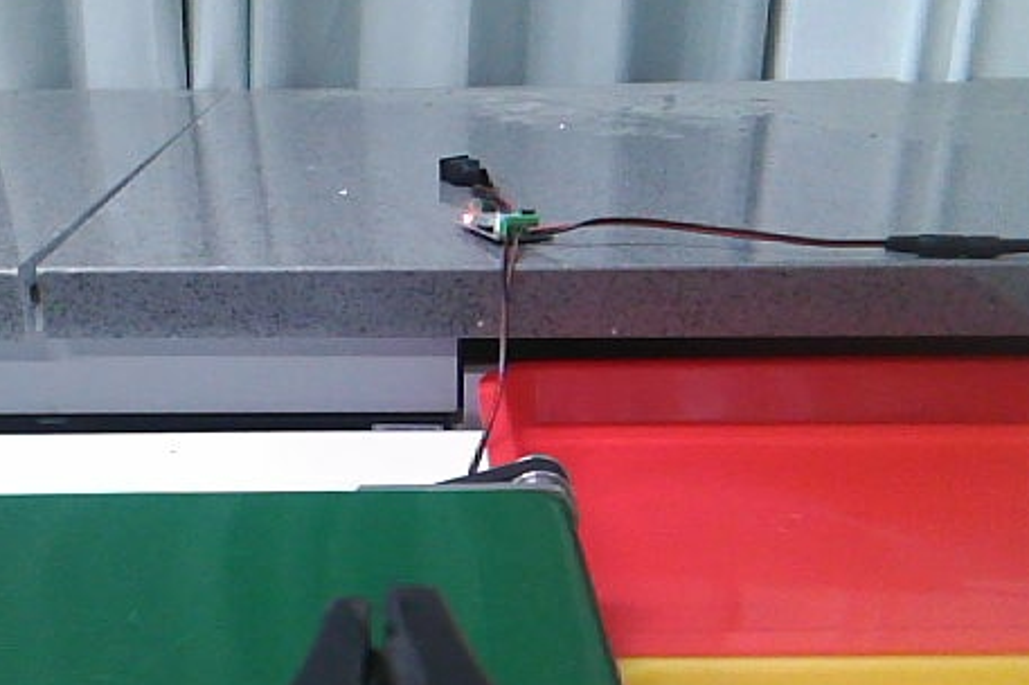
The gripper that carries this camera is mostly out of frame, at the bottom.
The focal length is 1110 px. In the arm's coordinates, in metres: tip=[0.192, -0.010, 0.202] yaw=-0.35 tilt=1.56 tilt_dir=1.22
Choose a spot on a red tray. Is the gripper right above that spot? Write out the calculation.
Red tray: pixel (780, 505)
Where the gripper would land: below the picture
Offset right in the picture ≈ 0.184 m
Offset up in the picture ≈ 0.368 m
Picture right, in the arm's axes = (cos(yaw), sin(yaw)) = (cos(-0.35), sin(-0.35)) = (0.939, -0.343)
Picture up, in the arm's axes = (-sin(yaw), cos(yaw)) = (0.343, 0.939)
Move = offset right * picture right + offset up * picture up = 0.184 * (0.939, -0.343) + 0.368 * (0.343, 0.939) = (0.299, 0.282) m
Target = tip + move = (0.192, -0.010) + (0.299, 0.282) = (0.491, 0.272) m
Distance to move = sqrt(0.299^2 + 0.282^2) = 0.411 m
Lined up (within 0.02 m)? 0.411 >= 0.02, so no
